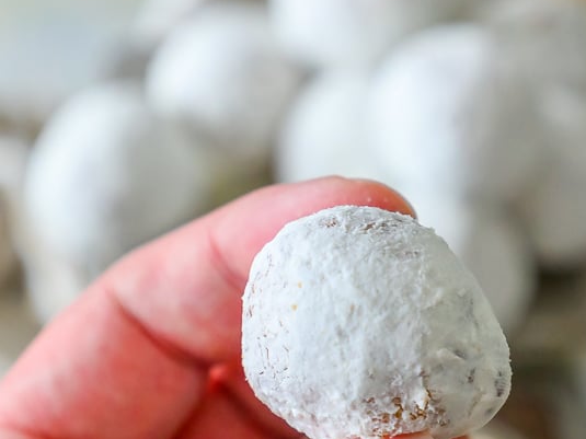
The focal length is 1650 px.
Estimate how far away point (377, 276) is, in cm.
18.0
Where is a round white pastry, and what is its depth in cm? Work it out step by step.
Position in the image: (371, 331)
Edge pixels: (249, 276), (507, 392)
Span in the image = √((507 - 249)² + (392 - 276)²) = 283 px
Actual span ≈ 3.1 cm
Distance from the camera = focal length · actual span / span in the image = 1650 · 3.1 / 283 = 18.1 cm
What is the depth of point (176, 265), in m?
0.228
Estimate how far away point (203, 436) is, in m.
0.239
